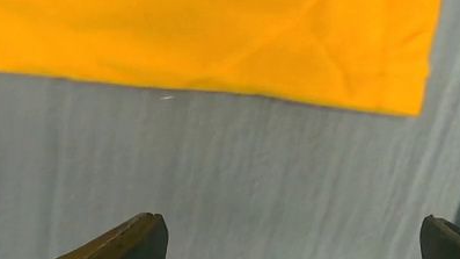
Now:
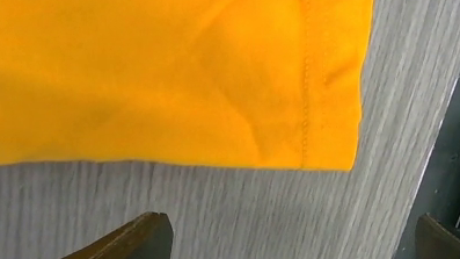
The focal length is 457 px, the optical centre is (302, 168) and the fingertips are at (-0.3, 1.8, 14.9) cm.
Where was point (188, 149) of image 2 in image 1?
[296, 88]
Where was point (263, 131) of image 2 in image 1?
[351, 78]
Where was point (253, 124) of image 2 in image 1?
[344, 73]
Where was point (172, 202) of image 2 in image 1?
[283, 133]
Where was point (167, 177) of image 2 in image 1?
[281, 111]
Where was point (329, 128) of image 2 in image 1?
[401, 78]
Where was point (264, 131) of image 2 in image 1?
[352, 78]
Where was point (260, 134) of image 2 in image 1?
[349, 80]
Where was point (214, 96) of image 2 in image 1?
[318, 51]
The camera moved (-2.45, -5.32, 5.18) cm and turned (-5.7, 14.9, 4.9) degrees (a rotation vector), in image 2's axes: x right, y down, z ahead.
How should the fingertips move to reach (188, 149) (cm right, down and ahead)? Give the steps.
In image 1: (296, 88)
Lens distortion: small
Without the rotation = (296, 88) rotated by (5.7, -14.9, -4.9) degrees = (163, 42)
Shift in y = 42 - 149 = -107 px
Pixels from centre = 42 - 168 = -126 px
Depth = (focal length * move down - pixels from centre * move ahead) / shift = (457 * (-5.32) - (-126) * 5.18) / (-107) = (-2431.24 - (-652.68)) / (-107) = -1778.56 / (-107) = 16.6 cm
Right of the camera = (x - centre x) * depth / focal length = (188 - 302) * 16.6 / 457 = -4.1 cm
Down from the camera = (y - centre y) * depth / focal length = (149 - 168) * 16.6 / 457 = -0.7 cm
From the fingertips = (right, down, depth) - fingertips = (-4.1, -0.7, 16.6) - (-0.3, 1.8, 14.9) = (-3.8, -2.5, 1.7) cm
Would closing now pinch that exact spot? no
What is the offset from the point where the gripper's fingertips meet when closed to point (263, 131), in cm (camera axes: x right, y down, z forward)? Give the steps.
In image 1: (351, 78)
Lens distortion: small
Without the rotation = (351, 78) rotated by (5.7, -14.9, -4.9) degrees = (221, 30)
Shift in y = 30 - 131 = -101 px
Pixels from centre = 30 - 168 = -138 px
Depth = (focal length * move down - pixels from centre * move ahead) / shift = (457 * (-5.32) - (-138) * 5.18) / (-101) = (-2431.24 - (-714.84)) / (-101) = -1716.4 / (-101) = 17.0 cm
Right of the camera = (x - centre x) * depth / focal length = (263 - 302) * 17.0 / 457 = -1.5 cm
Down from the camera = (y - centre y) * depth / focal length = (131 - 168) * 17.0 / 457 = -1.4 cm
From the fingertips = (right, down, depth) - fingertips = (-1.5, -1.4, 17.0) - (-0.3, 1.8, 14.9) = (-1.2, -3.2, 2.1) cm
Would closing now pinch that exact spot? no
